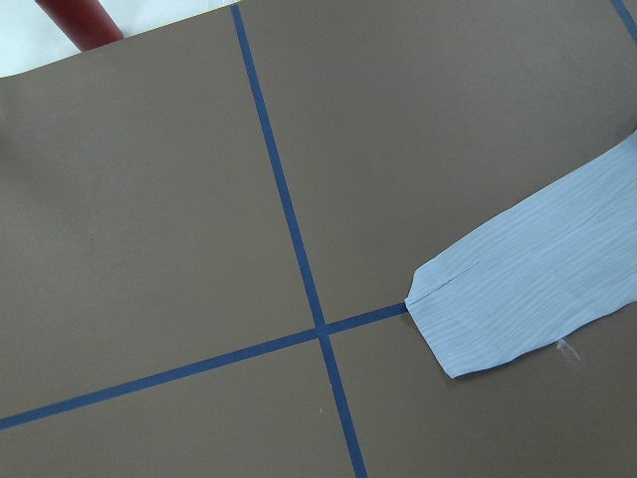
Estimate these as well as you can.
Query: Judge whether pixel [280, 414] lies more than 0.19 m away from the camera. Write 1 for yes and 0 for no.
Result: 1
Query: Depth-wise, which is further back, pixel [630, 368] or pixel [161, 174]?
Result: pixel [161, 174]
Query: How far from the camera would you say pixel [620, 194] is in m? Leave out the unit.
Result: 0.440
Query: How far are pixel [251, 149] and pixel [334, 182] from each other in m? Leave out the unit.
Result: 0.099
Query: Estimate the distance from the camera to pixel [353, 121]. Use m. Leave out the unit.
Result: 0.493
